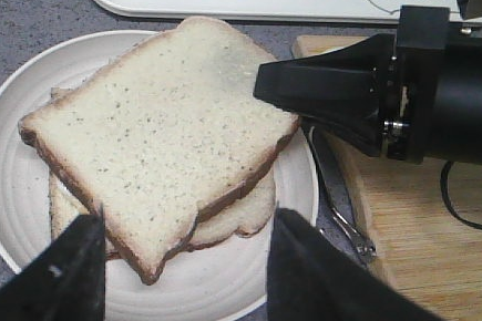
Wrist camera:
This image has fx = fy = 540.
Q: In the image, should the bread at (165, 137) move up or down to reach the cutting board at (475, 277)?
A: down
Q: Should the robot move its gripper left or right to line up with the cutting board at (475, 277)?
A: right
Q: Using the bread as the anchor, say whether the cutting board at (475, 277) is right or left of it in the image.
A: right
